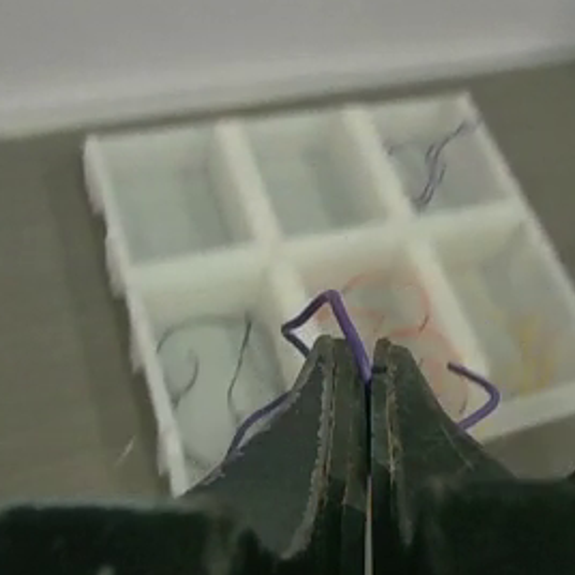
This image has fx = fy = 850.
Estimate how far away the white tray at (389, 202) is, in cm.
72.2
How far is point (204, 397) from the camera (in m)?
0.671
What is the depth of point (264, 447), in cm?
9.6
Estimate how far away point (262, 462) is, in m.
0.091
